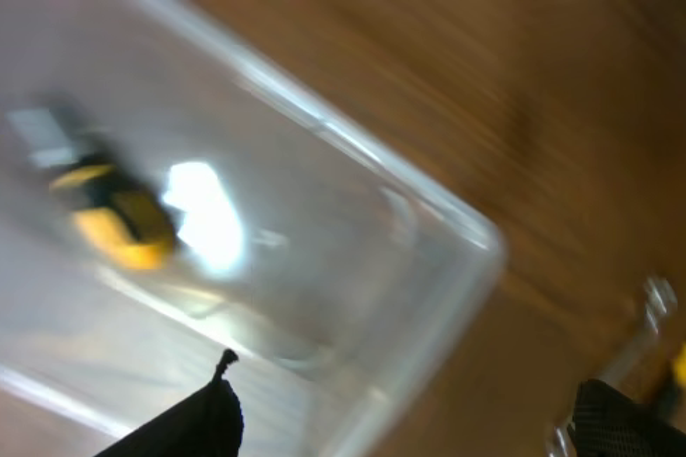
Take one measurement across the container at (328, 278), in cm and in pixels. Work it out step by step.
Real size ≈ 28.1 cm
Edge pixels: (101, 430), (264, 60)
Size in pixels = √((264 - 101)² + (430 - 60)²) = 404 px
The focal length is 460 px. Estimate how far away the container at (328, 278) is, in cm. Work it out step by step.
Distance from the camera = focal length × real size / size in pixels = 460 × 28.1 / 404 = 32.0 cm
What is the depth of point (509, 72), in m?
0.297
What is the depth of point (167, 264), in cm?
30.0
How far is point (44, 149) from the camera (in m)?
0.277
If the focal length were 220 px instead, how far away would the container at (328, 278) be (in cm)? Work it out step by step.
Distance from the camera = focal length × real size / size in pixels = 220 × 28.1 / 404 = 15.3 cm
